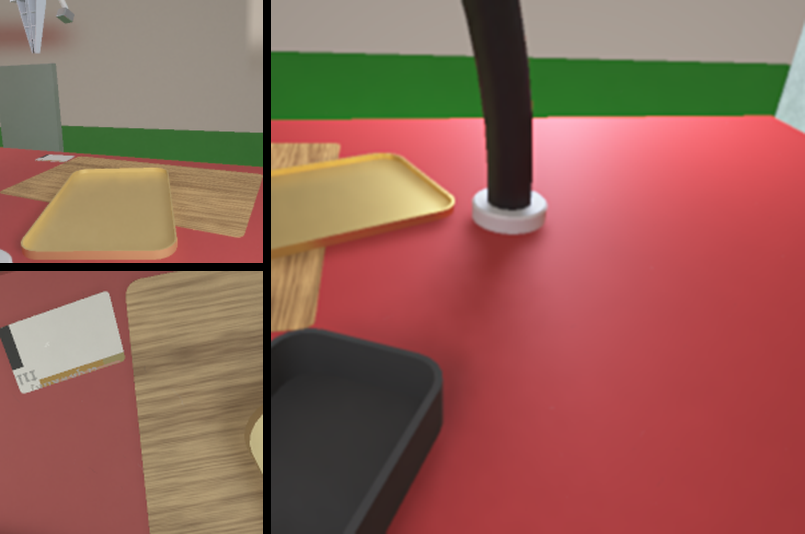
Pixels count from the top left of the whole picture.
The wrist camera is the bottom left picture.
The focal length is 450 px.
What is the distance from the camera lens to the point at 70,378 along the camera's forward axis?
35.9 cm

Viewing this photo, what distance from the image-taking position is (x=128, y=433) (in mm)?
387

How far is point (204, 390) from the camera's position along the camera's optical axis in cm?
38.5

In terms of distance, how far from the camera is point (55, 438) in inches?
14.79

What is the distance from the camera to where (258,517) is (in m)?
0.444

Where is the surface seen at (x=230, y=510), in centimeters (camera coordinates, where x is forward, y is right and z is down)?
(43.5, 9.1, 10.2)

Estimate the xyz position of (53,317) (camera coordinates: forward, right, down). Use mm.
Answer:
(340, -58, -63)

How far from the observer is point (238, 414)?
399mm

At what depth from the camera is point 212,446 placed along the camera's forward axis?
406 mm

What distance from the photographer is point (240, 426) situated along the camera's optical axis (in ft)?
1.325

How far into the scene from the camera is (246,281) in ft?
1.182
